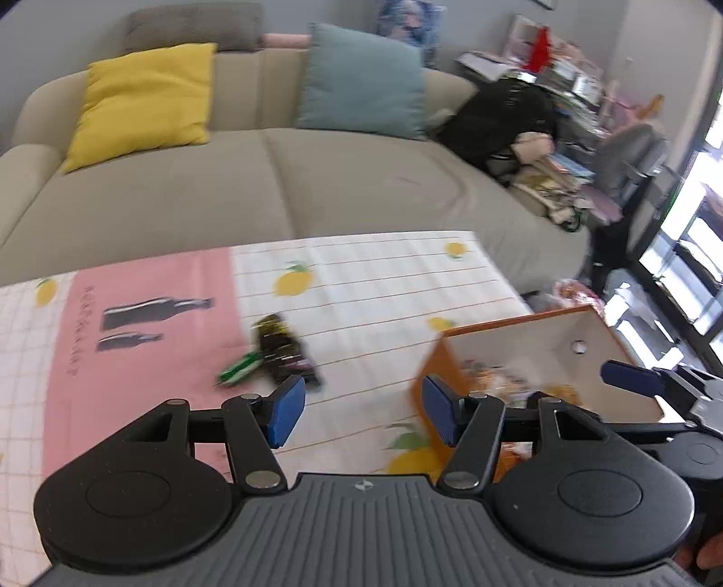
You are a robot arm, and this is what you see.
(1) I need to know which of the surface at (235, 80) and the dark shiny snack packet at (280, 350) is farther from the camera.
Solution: the surface at (235, 80)
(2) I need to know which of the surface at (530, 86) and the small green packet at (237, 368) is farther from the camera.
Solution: the surface at (530, 86)
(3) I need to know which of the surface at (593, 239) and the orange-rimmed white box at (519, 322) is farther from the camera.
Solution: the surface at (593, 239)
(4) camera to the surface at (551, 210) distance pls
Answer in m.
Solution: 0.911 m
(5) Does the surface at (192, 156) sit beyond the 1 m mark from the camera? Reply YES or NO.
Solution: NO
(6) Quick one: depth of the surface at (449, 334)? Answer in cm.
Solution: 32.9 cm
